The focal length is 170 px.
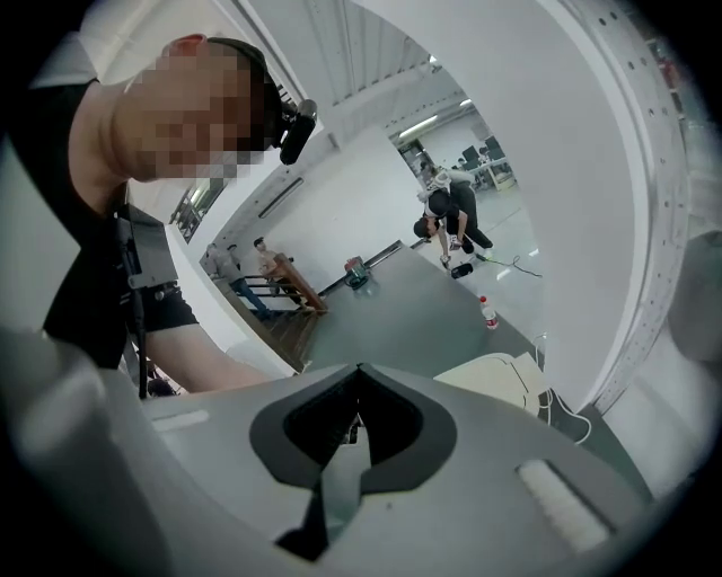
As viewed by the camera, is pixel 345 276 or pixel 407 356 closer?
pixel 407 356

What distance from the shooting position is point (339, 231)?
3618mm

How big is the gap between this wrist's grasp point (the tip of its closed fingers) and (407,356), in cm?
112.3

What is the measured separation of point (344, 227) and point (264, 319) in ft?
8.088

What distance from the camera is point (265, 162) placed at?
7.112 ft

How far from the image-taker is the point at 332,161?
311.1 cm

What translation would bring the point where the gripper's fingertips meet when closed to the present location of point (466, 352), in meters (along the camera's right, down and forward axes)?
(0.587, 0.328, 0.715)

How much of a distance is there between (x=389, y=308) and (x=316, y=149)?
3.321 metres

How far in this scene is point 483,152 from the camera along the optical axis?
2.973m

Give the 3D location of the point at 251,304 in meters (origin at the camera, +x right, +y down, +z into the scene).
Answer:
(-2.172, 0.418, 2.993)

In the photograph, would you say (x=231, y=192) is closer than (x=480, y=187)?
Yes

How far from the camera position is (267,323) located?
8.529 feet

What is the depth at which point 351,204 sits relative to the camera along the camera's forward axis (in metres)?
3.429

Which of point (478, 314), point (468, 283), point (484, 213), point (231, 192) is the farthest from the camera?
point (484, 213)

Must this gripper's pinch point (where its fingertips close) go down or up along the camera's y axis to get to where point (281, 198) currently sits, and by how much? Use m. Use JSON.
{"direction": "up", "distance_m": 1.774}

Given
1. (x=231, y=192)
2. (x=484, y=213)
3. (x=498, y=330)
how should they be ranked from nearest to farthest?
(x=498, y=330) → (x=231, y=192) → (x=484, y=213)

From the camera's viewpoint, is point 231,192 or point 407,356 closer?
point 407,356

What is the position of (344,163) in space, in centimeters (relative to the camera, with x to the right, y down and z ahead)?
(-35.8, -250.7, 313.3)

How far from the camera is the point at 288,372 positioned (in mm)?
1575

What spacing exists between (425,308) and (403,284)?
672 millimetres

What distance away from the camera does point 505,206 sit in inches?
95.08

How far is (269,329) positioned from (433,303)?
2386mm

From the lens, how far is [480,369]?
14.92 inches

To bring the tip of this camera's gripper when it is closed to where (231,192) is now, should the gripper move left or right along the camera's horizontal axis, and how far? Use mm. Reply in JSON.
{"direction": "left", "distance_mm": 2230}

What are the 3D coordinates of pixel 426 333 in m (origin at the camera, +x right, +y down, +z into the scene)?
(0.466, 0.354, 1.149)

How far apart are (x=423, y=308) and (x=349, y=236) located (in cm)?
269.9

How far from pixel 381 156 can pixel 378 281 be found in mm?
2694
